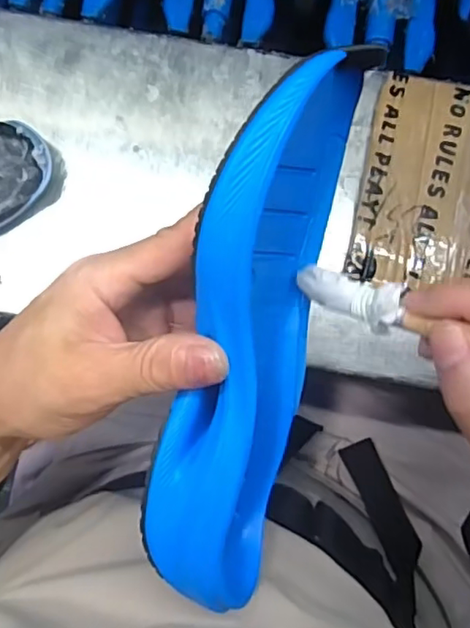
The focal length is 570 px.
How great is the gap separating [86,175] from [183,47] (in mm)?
128

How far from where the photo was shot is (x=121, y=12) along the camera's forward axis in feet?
1.53

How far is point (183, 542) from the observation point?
251mm

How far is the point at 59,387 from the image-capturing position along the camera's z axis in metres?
0.24

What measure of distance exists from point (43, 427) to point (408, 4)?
0.46 m

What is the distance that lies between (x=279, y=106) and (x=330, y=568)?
27.0 centimetres

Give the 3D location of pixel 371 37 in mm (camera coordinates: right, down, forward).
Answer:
(118, -239, 482)

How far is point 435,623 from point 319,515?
196mm

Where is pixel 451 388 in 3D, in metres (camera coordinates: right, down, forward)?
(0.081, 0.027, 0.225)

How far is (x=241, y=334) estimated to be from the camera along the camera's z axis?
0.755 ft

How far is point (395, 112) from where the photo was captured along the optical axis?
435 millimetres

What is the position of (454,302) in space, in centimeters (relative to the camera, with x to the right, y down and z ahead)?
(8.3, -0.5, 22.5)

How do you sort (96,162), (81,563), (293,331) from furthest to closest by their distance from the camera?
(96,162), (81,563), (293,331)

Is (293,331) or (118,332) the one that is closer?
(118,332)

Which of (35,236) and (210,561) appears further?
(35,236)

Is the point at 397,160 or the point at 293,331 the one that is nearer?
the point at 293,331

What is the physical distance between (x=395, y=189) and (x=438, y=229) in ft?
0.14

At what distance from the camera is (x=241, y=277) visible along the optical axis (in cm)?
21.7

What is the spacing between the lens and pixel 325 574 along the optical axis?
1.128ft

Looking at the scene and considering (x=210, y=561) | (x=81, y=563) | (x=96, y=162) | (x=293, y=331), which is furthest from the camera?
(x=96, y=162)

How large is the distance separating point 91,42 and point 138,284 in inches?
10.92

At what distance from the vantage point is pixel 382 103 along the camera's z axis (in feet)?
1.44

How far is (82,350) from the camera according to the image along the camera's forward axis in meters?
0.25
